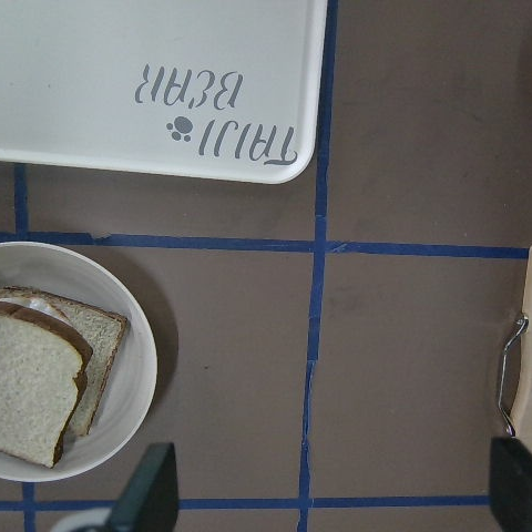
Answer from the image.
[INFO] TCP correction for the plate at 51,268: left by 20.8cm and up by 3.2cm
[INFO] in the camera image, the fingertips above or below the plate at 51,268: below
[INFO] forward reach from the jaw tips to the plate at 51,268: 26.1cm
